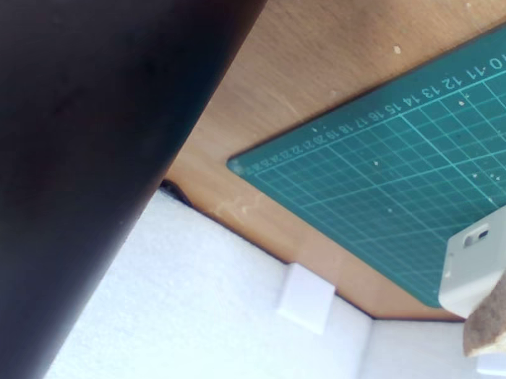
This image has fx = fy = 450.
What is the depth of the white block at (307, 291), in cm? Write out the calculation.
True size ≈ 6.5 cm
Edge pixels: (299, 323), (313, 273)
Size in pixels = √((313 - 299)² + (323 - 273)²) = 52 px
Depth = focal length × true size / size in pixels = 450 × 6.5 / 52 = 56.2 cm
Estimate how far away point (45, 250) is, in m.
0.102
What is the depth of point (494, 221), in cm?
34.6
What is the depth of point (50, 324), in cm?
10.7
